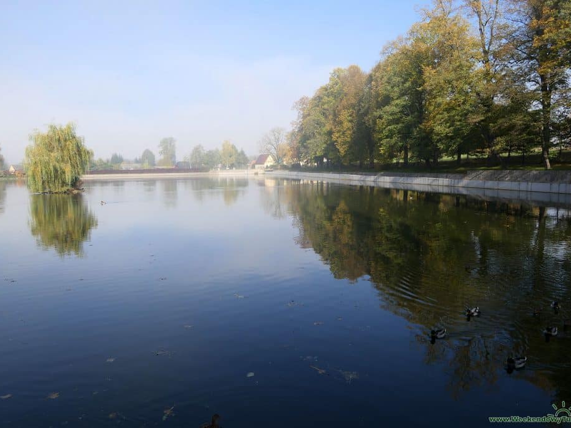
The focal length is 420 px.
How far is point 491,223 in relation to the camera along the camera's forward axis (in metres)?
23.2

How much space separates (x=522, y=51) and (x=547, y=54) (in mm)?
2682

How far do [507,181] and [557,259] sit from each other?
32.3 m

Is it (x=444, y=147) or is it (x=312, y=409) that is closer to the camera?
(x=312, y=409)

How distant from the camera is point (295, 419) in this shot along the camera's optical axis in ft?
20.6

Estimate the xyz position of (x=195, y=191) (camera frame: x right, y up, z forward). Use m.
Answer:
(-12.79, 3.22, 59.52)

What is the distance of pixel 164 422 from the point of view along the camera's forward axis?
6.23 metres

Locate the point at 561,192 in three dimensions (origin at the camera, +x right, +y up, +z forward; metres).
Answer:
(25.47, 1.97, 38.19)

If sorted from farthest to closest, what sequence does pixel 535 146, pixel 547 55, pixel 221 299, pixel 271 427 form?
pixel 535 146 → pixel 547 55 → pixel 221 299 → pixel 271 427

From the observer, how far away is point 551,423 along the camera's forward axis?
6.12m

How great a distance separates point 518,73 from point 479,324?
133 ft

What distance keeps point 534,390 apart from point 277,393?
426cm

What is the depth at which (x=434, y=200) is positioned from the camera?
36.7 m

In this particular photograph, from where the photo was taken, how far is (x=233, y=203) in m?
39.6

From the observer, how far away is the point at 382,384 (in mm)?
7115

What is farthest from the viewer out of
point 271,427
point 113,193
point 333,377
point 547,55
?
point 113,193

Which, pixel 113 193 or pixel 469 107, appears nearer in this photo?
pixel 469 107

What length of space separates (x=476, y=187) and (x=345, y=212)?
25.8 m

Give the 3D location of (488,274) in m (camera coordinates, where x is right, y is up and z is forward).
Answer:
(6.53, -1.96, 13.32)

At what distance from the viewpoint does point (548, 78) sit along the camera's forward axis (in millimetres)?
39416

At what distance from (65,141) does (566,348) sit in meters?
54.3

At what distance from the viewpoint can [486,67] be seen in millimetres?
45659

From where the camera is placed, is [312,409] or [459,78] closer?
[312,409]
